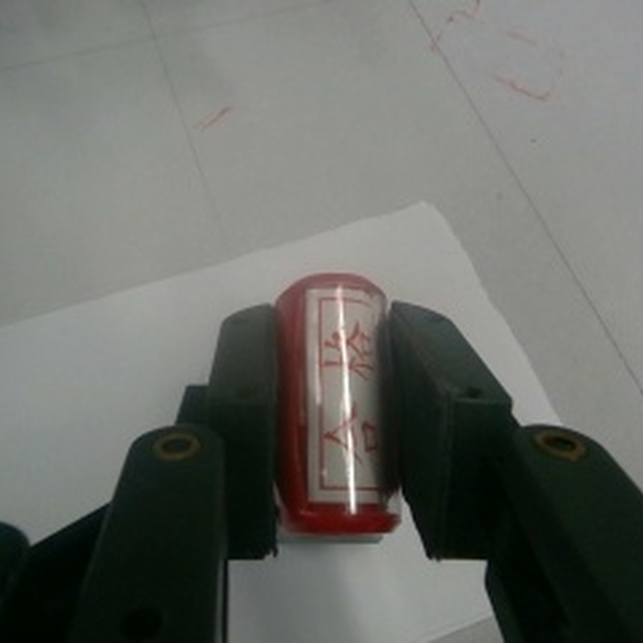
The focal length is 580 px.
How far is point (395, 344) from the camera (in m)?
0.092
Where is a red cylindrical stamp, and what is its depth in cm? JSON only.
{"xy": [333, 435], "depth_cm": 8.4}
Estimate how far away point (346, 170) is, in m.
0.177
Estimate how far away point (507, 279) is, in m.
0.164
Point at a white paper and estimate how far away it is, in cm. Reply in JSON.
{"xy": [49, 387], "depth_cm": 14.6}
